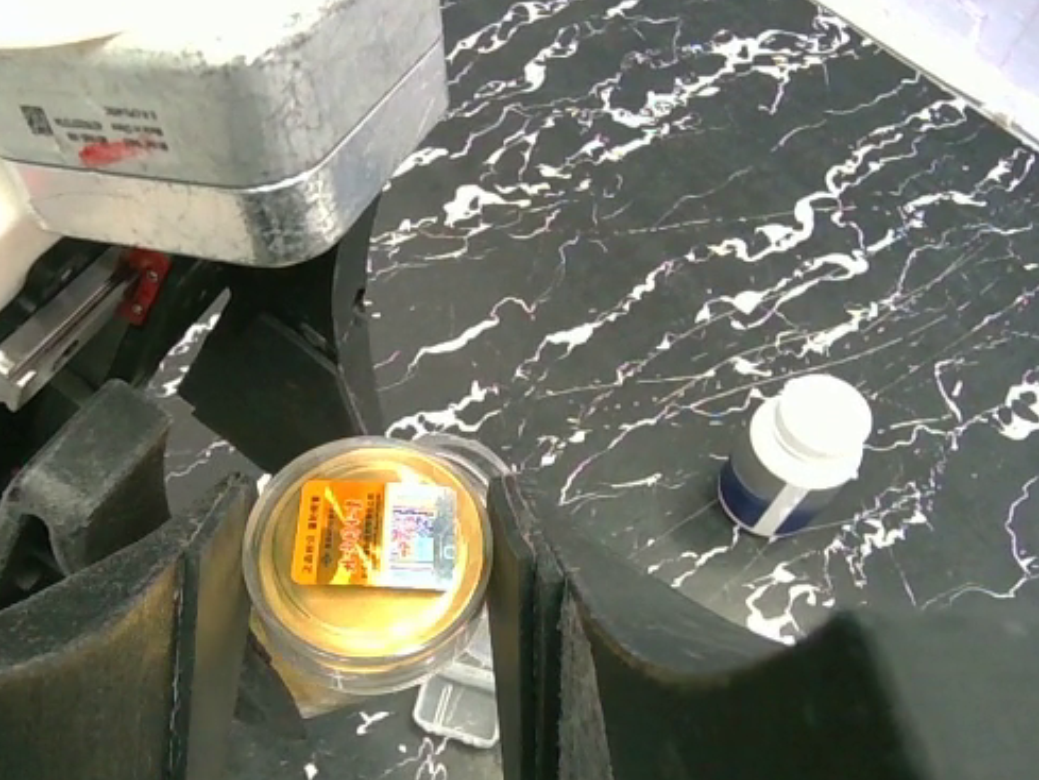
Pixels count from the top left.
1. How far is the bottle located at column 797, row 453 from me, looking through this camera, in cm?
I'd estimate 36.7 cm.
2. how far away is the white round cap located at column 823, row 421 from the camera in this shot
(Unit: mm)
I'd say 362 mm.
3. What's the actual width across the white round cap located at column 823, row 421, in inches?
1.6 in wide.
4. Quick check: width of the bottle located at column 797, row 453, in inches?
Something like 1.9 in.
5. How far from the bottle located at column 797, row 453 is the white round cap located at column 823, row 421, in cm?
Straight line: 1.8 cm.
